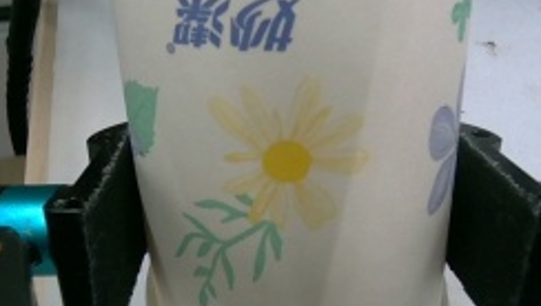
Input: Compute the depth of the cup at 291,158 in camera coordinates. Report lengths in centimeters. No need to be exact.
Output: 7
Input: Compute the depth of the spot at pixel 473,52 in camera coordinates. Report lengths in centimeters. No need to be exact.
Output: 29
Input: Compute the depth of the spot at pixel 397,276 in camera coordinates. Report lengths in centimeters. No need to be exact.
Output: 8
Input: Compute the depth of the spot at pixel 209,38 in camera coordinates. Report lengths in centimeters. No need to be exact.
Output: 7
